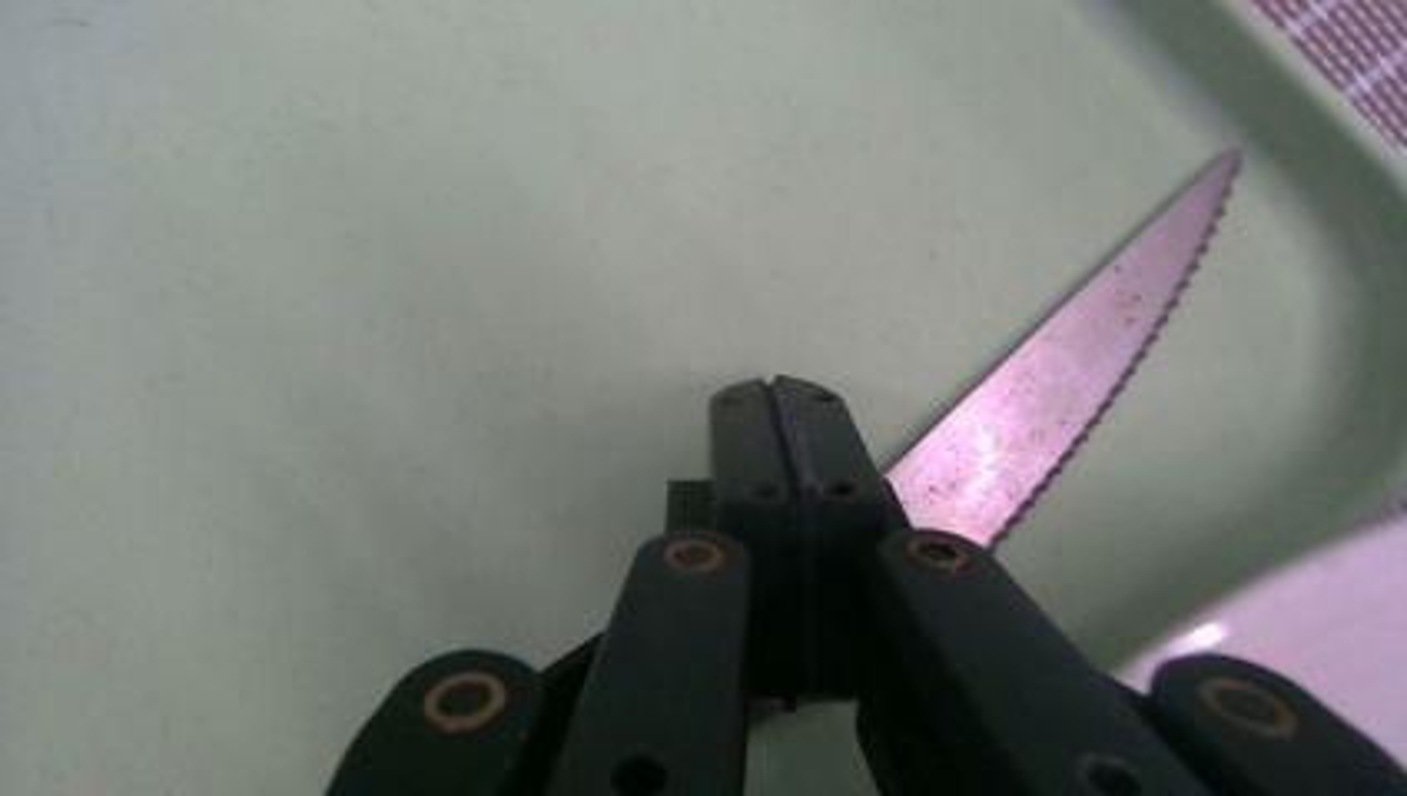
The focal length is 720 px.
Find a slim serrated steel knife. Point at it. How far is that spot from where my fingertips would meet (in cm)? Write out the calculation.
Where the fingertips would meet: pixel (759, 439), depth ≈ 11.2 cm
Slim serrated steel knife: pixel (980, 469), depth ≈ 10.7 cm
Forward = object depth - fingertip depth = 10.7 - 11.2 = -0.5 cm
Right of the fingertips ≈ 3.3 cm
Down from the fingertips ≈ 0.4 cm
Distance = √(forward² + right² + down²) = √((-0.5)² + 3.3² + 0.4²) = 3.4 cm
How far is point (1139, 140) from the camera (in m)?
0.108
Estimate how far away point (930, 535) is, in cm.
7.4
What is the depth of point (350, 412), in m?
0.120
